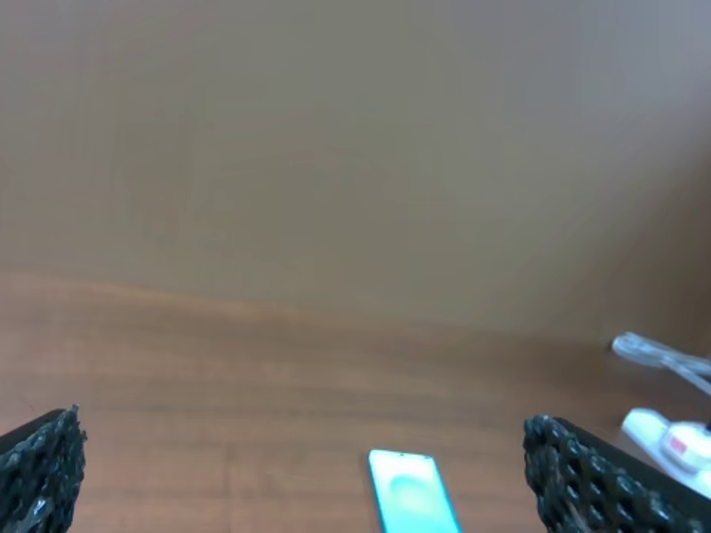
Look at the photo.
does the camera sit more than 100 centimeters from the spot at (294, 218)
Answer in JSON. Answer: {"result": false}
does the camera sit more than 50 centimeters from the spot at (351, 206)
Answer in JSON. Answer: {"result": true}
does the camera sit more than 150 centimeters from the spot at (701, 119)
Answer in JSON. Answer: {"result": false}
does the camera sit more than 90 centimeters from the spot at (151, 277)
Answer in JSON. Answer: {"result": false}
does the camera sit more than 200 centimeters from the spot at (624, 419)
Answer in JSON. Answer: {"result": false}
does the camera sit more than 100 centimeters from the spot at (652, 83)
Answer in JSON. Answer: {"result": false}
